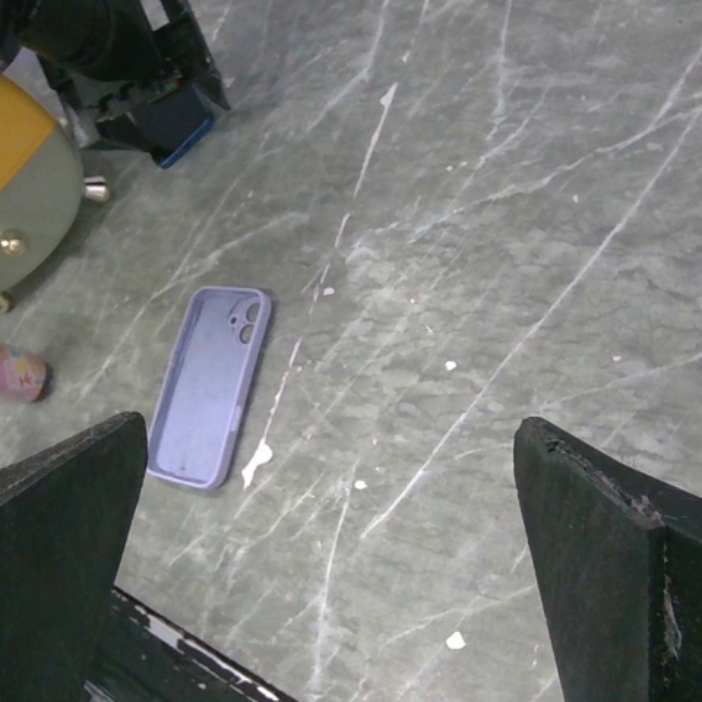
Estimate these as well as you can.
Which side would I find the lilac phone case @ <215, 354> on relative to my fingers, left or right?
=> left
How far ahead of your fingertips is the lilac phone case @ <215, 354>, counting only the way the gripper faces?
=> ~23.1 cm
